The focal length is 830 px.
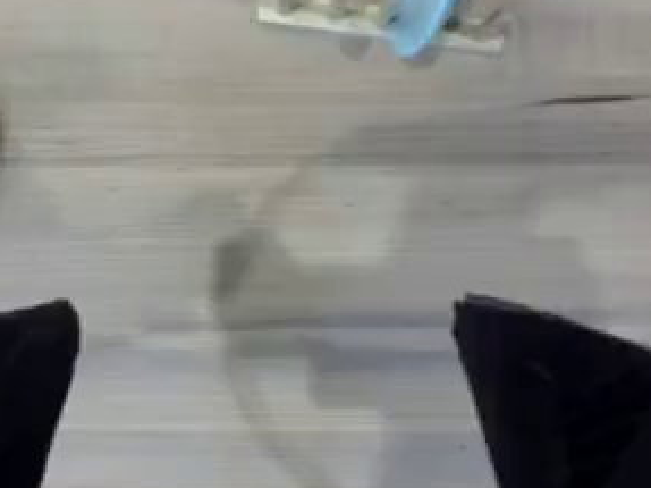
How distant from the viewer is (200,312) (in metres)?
0.450

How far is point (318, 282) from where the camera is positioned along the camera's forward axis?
17.82 inches

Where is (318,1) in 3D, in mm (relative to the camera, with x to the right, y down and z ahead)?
(-4, -125, 431)

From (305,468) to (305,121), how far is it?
191mm

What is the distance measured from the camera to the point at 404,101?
0.449 metres

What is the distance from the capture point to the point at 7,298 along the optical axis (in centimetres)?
44.5

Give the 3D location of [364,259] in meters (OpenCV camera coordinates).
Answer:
(0.020, 0.009, 0.453)

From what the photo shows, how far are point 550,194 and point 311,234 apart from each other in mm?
129

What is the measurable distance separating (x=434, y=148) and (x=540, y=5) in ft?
0.304

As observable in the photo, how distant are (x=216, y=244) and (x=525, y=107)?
0.591 feet

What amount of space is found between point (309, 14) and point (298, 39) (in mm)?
19

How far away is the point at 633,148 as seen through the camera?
1.498ft

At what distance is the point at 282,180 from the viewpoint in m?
0.448

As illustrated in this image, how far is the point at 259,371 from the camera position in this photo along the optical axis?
1.489 ft

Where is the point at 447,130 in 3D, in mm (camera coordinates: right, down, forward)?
(65, -61, 451)

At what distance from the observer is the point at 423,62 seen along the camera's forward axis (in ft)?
1.472

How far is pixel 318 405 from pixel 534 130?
0.188 meters

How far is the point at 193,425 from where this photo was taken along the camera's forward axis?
0.454 meters
